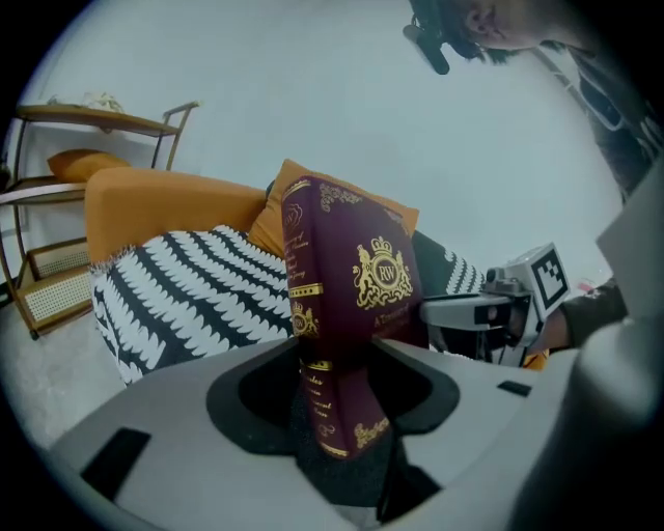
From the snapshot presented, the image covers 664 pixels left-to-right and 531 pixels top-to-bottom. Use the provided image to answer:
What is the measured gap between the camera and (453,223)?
2.868 ft

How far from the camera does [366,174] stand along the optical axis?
34.90 inches

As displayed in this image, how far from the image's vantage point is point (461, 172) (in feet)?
2.323

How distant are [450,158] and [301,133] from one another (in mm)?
941

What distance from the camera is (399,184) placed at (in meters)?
0.862

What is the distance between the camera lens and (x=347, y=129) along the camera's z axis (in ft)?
2.542

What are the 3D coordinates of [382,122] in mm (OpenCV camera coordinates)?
(293, -851, 718)

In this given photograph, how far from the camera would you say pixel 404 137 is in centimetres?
72.4

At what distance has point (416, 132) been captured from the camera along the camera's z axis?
690 mm

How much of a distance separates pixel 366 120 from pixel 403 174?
1.314 ft

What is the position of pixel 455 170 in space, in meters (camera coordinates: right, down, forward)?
(0.740, -0.573, 0.714)

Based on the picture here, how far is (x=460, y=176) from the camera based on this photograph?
0.722 meters

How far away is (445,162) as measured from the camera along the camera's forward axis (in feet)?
2.345

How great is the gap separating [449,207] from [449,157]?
0.316 m

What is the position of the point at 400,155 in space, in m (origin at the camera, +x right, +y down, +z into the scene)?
(0.405, -0.660, 0.778)
